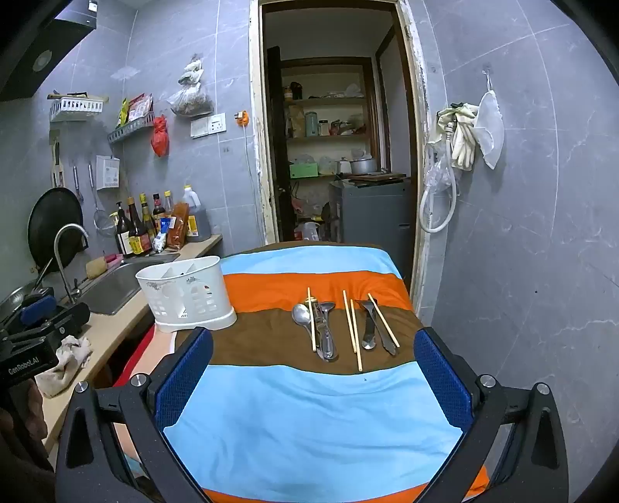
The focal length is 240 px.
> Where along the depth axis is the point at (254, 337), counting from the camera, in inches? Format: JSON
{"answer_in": 15.2}
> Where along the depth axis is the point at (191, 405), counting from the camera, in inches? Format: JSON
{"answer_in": 10.0}
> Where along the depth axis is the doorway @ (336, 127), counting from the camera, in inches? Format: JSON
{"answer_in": 78.6}
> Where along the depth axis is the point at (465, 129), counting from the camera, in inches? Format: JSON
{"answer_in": 24.6}
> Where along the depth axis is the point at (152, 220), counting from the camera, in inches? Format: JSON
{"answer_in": 36.6}
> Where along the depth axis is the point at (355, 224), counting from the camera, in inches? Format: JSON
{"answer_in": 54.5}
